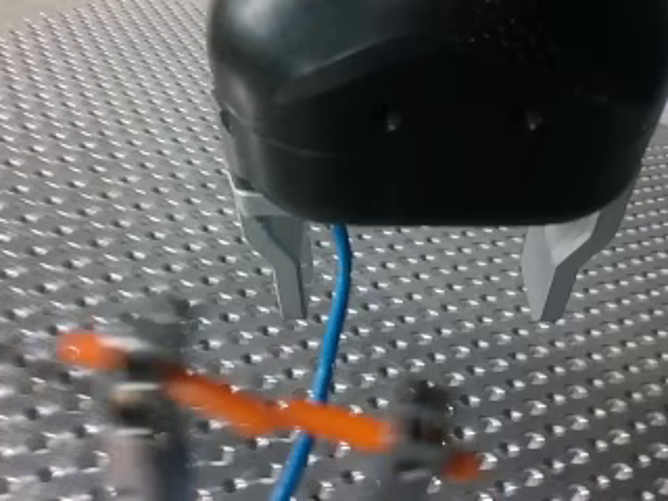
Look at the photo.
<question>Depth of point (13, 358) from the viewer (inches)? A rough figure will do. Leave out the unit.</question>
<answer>10</answer>
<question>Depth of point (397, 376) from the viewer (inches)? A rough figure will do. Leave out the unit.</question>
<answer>11</answer>
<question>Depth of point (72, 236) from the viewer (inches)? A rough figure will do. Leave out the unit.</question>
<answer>13</answer>
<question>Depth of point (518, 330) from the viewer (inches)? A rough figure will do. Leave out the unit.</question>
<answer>13</answer>
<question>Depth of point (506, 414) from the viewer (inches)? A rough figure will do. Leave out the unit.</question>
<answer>11</answer>
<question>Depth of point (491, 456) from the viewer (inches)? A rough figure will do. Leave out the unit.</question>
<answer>10</answer>
